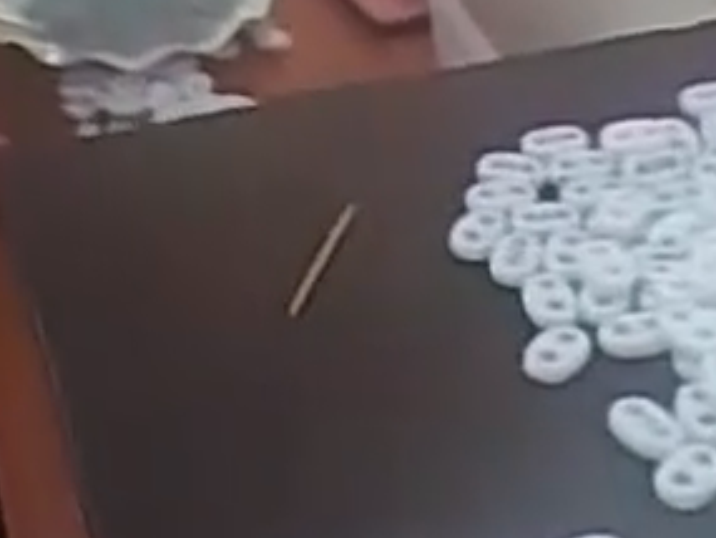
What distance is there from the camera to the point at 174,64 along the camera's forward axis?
1045mm

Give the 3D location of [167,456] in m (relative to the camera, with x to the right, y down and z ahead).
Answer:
(-0.088, 0.086, 0.814)

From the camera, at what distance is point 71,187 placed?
78.1 cm

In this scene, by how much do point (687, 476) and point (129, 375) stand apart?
0.39 metres

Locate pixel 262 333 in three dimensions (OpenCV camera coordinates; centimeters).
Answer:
(-4.1, 2.8, 76.4)

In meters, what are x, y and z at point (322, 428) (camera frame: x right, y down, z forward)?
(-0.015, 0.069, 0.768)

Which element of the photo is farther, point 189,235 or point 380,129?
point 189,235

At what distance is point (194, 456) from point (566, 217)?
0.30 meters

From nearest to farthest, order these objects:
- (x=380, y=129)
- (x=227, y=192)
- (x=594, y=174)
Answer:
1. (x=594, y=174)
2. (x=380, y=129)
3. (x=227, y=192)

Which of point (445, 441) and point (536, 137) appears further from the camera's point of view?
point (445, 441)

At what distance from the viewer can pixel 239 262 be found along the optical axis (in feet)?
2.46

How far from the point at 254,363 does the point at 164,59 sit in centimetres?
32.3

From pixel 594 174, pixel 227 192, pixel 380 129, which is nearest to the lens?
pixel 594 174

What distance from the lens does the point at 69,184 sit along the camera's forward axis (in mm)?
781

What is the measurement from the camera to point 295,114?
682mm

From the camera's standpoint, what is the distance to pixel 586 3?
944 millimetres

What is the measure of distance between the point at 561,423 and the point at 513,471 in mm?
34

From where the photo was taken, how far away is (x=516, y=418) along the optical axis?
0.72 metres

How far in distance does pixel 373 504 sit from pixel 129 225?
0.16 metres

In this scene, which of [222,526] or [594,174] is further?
[222,526]

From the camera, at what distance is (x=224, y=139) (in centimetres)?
70.7

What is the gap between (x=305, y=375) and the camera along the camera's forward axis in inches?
30.04

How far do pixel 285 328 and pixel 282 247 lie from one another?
4.4 cm
